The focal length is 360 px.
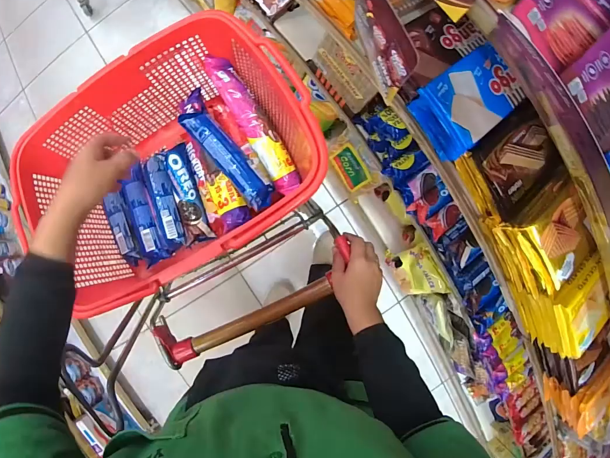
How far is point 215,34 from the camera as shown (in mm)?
426

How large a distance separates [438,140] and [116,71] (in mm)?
427

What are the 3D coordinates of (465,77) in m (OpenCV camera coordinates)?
(0.198, -0.169, 0.365)

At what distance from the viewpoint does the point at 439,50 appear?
1.350ft

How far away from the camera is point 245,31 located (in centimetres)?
38.1

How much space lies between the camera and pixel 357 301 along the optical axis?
45.7 centimetres

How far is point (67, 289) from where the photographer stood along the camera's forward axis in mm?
276

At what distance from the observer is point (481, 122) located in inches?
14.44

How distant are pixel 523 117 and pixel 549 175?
0.270 ft

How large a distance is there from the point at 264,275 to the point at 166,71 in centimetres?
76.3

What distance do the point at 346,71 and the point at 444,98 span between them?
297 mm

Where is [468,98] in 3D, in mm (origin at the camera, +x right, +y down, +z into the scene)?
(197, -143, 367)

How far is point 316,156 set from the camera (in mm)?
375

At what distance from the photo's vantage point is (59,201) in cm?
26.6

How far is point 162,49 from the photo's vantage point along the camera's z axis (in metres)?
0.405

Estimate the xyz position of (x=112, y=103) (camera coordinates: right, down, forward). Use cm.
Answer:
(-27.0, -18.1, 43.7)

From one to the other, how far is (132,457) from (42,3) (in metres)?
1.722
